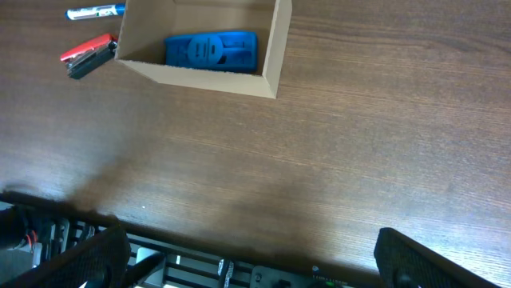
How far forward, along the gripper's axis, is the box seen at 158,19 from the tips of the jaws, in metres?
0.346m.
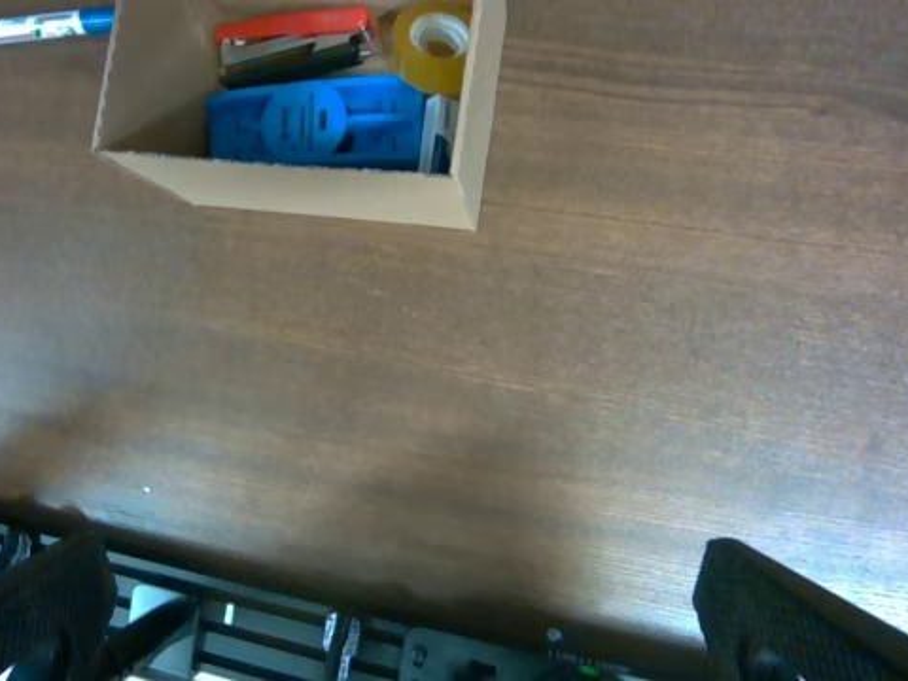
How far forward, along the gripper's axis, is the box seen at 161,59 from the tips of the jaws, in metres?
0.322m.
